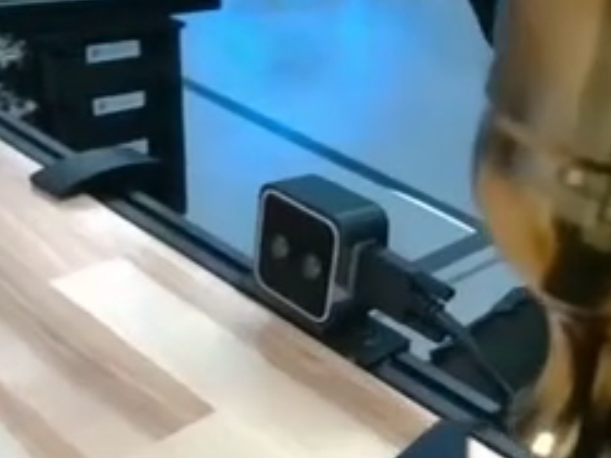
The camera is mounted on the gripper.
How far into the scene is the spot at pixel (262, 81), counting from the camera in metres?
3.438 m.
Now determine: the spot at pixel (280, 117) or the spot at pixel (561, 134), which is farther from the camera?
The spot at pixel (280, 117).
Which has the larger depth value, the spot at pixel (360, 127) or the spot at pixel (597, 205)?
The spot at pixel (360, 127).
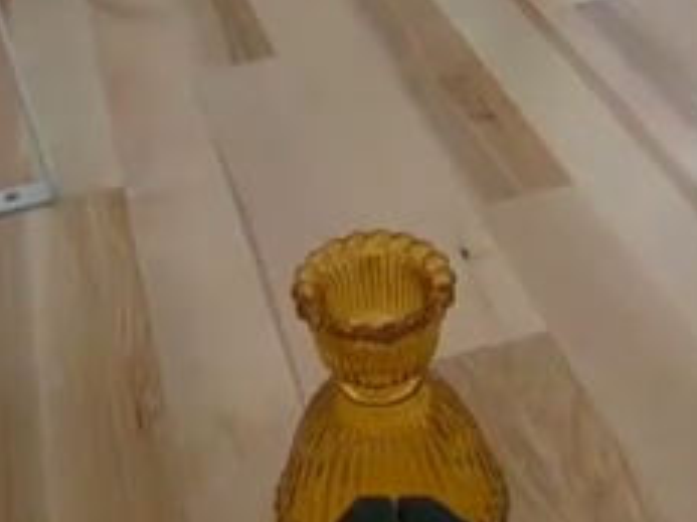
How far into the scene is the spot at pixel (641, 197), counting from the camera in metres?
0.408 m.
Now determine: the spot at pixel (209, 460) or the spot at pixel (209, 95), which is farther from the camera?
The spot at pixel (209, 95).
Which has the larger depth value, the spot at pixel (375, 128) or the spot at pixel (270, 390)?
The spot at pixel (375, 128).
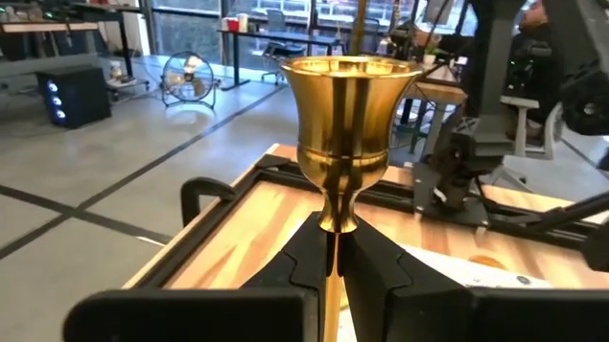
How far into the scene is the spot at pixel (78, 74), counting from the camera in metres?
3.112 m.
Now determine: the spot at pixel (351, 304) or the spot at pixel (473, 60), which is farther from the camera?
The spot at pixel (473, 60).
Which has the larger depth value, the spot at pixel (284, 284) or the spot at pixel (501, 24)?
The spot at pixel (501, 24).
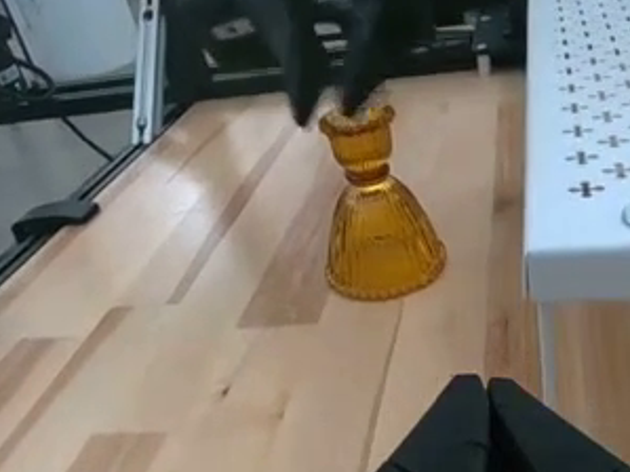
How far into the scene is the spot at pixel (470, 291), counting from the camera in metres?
0.346 m.
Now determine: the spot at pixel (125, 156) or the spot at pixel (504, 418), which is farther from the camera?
The spot at pixel (125, 156).
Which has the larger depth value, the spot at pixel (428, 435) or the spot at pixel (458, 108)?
The spot at pixel (458, 108).
